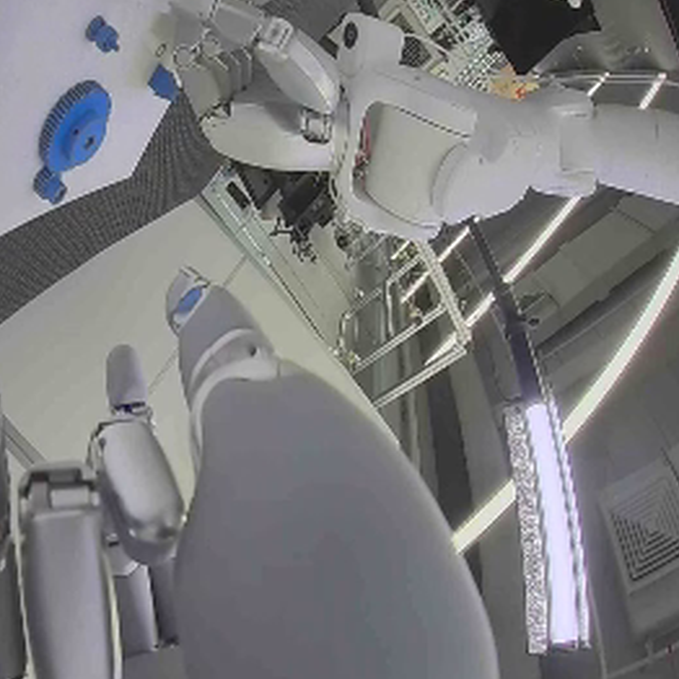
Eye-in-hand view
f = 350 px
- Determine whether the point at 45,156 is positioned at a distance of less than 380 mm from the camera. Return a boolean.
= true
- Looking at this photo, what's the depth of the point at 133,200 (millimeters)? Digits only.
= 445
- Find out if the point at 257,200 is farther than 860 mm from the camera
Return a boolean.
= true
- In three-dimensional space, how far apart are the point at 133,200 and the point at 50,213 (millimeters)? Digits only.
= 193
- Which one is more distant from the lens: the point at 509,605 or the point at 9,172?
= point at 509,605
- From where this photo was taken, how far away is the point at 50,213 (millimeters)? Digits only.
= 262
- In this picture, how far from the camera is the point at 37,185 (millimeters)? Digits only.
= 195
